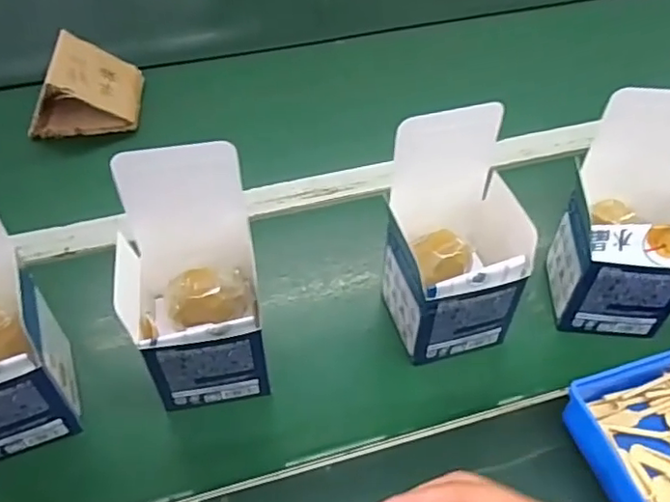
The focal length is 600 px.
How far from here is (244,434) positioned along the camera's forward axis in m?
0.45

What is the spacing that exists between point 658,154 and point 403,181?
208 mm

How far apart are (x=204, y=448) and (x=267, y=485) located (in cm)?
6.3

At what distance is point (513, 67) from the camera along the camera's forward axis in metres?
0.96

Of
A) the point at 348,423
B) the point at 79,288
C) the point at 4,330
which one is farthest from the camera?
the point at 79,288

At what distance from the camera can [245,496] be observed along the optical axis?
0.41 metres

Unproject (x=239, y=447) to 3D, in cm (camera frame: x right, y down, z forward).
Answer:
(-7.2, 14.8, 45.1)

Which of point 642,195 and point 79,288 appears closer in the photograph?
point 642,195

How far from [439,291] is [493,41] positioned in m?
0.65

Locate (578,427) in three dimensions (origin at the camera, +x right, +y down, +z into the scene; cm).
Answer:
(17.2, 12.4, 42.2)

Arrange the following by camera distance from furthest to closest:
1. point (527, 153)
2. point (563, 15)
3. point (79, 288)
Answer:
1. point (563, 15)
2. point (527, 153)
3. point (79, 288)

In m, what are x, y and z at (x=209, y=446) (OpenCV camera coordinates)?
(-0.095, 0.147, 0.451)

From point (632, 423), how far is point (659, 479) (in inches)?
1.57

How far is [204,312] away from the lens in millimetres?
430

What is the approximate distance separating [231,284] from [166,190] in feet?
0.27

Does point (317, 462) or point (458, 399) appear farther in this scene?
point (458, 399)

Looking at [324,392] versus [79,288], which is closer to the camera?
[324,392]

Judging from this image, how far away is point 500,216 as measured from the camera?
0.45 meters

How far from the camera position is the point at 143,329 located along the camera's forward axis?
1.334 ft

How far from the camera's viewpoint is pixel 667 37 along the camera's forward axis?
0.96 meters

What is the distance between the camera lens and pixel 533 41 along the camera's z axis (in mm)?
953

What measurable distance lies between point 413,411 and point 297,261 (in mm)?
210

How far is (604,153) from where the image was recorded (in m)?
0.46
